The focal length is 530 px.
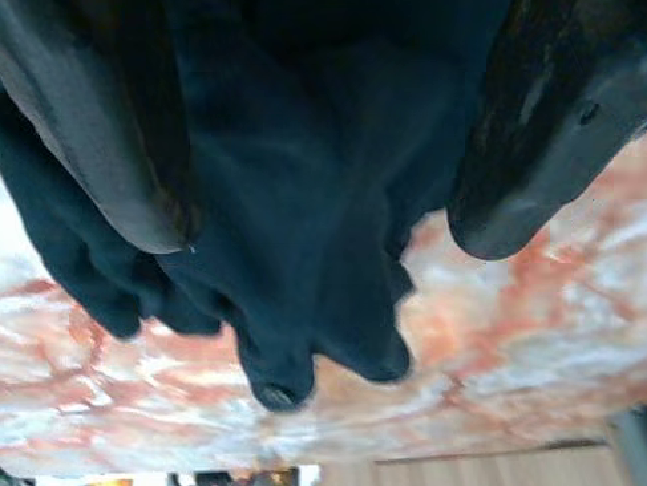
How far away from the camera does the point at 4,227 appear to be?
266mm

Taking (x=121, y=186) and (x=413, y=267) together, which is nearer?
(x=121, y=186)

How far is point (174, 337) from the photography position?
1.291 feet

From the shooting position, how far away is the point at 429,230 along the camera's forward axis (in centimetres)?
31.2

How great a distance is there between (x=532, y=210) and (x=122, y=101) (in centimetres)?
5.8

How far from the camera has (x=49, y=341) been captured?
1.244 ft

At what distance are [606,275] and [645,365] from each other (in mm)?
289

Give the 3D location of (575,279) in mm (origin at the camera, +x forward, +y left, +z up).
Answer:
(389, -184, -27)

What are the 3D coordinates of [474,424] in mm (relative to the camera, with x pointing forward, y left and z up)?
(741, -214, -257)

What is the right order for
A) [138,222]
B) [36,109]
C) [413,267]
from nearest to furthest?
[36,109]
[138,222]
[413,267]

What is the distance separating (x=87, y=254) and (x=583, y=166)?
17.7 cm

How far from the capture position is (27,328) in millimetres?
358

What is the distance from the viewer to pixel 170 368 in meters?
0.444

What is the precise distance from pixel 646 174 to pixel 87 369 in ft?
1.378

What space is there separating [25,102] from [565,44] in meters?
0.063

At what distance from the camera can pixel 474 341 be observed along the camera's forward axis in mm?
467

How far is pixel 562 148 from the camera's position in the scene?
0.217 ft

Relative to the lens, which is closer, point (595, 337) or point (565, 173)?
point (565, 173)

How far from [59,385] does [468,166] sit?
1.503ft

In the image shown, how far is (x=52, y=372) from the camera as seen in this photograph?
1.393 ft

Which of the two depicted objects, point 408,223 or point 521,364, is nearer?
point 408,223

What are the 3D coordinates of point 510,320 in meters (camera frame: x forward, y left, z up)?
(0.438, -0.155, -0.065)

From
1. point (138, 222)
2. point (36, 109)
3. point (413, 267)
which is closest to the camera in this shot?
point (36, 109)
